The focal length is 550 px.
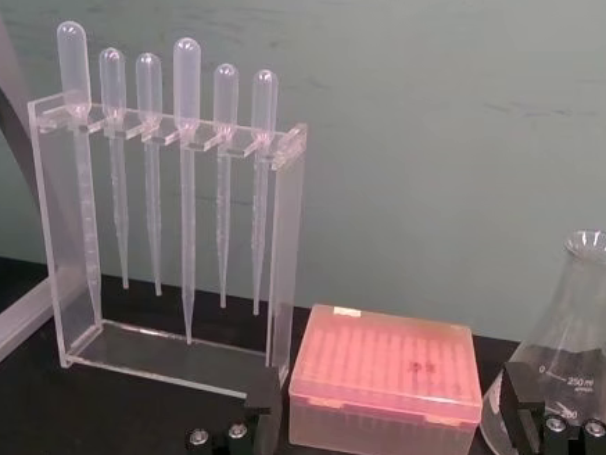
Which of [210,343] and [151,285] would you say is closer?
[210,343]

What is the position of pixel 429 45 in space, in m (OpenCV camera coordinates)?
(0.152, -0.220, 0.638)

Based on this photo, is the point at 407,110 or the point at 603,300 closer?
the point at 603,300

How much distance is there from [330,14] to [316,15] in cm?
1.7

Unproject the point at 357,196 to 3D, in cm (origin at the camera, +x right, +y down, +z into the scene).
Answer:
(7.5, -4.3, 74.9)

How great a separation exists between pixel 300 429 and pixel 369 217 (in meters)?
0.450

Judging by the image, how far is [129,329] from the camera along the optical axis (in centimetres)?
42.3

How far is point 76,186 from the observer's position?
1.167ft

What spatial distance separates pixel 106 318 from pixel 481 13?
51.0 centimetres

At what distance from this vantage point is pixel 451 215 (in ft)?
2.404

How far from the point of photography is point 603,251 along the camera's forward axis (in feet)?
0.963

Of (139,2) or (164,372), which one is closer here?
(164,372)

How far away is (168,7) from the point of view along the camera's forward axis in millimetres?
689

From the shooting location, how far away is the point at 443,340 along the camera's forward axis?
0.363m

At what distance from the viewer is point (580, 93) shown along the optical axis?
0.626 m

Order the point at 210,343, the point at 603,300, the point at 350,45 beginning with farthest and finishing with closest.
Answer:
1. the point at 350,45
2. the point at 210,343
3. the point at 603,300

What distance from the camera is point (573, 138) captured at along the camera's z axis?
0.652m

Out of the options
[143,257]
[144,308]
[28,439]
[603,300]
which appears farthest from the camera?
[143,257]

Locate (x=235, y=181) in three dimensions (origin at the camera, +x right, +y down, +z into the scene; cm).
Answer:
(-9.3, -6.6, 77.4)

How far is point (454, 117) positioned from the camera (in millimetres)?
671

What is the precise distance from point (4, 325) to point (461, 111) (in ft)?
1.738

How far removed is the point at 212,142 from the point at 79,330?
0.618 feet

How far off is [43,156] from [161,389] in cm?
17.1
